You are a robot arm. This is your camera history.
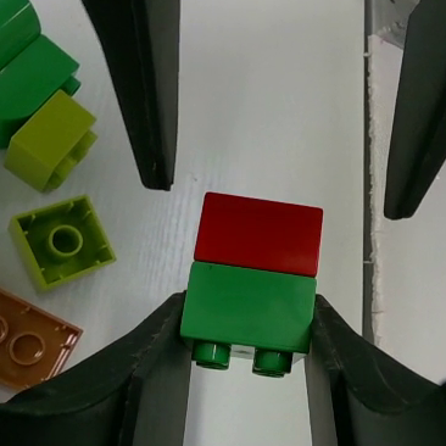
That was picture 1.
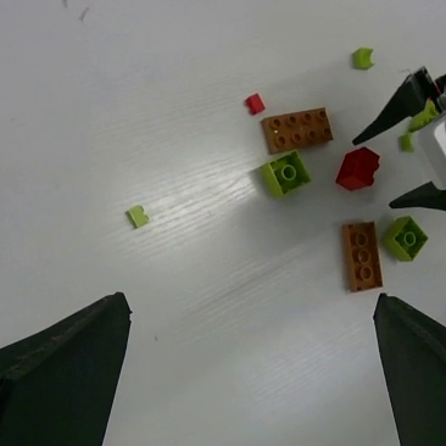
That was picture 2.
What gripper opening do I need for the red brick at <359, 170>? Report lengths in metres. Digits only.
0.033
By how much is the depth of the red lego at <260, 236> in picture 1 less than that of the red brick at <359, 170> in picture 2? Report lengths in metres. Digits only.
0.309
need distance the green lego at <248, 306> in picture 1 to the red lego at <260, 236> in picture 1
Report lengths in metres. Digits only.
0.018
